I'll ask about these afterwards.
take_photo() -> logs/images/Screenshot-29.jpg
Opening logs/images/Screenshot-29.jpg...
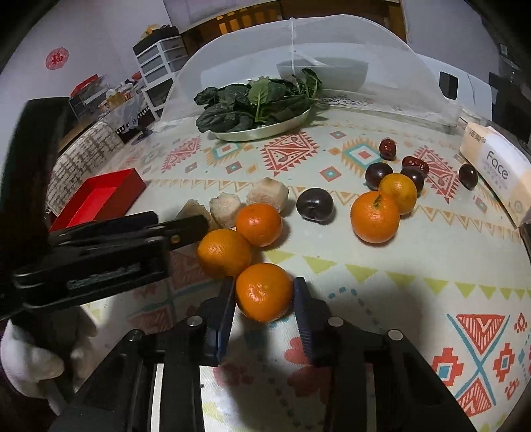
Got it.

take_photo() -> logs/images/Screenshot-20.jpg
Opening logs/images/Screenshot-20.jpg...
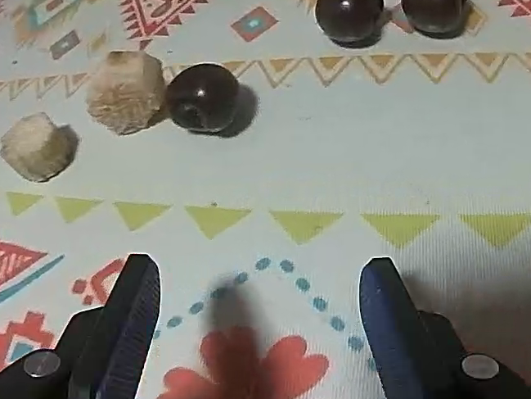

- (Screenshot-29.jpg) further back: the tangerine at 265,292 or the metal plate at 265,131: The metal plate
